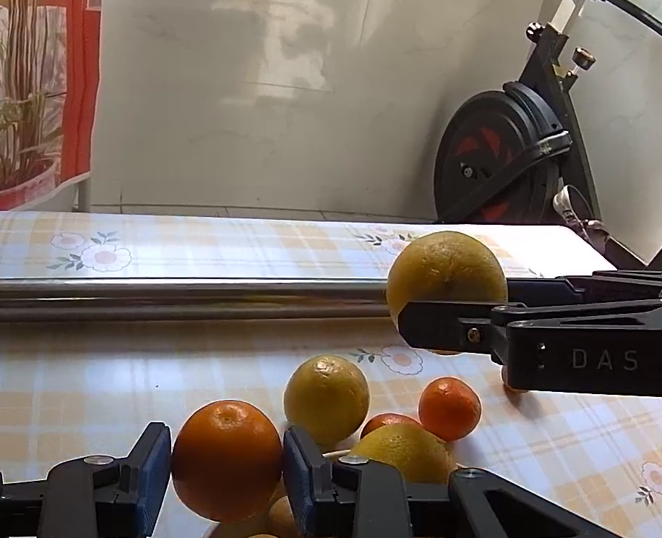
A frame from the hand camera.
From where the picture was taken, point (x=117, y=254) is about 390 mm away.
Relative to the camera, point (x=329, y=300) sits at a depth of 371 mm.
From where the picture was taken, point (x=596, y=429) is about 355 mm away.
Depth comparison of point (x=390, y=252) and point (x=304, y=400): the farther is point (x=390, y=252).
Depth comparison of point (x=580, y=294) and point (x=275, y=209): the farther is point (x=275, y=209).
